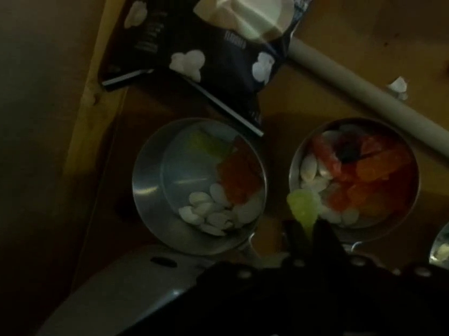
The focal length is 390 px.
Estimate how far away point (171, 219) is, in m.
0.270
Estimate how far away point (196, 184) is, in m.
0.271
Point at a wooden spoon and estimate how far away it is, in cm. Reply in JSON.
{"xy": [375, 96], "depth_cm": 23.1}
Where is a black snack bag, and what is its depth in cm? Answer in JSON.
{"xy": [214, 59], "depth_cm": 21.0}
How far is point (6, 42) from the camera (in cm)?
19.1
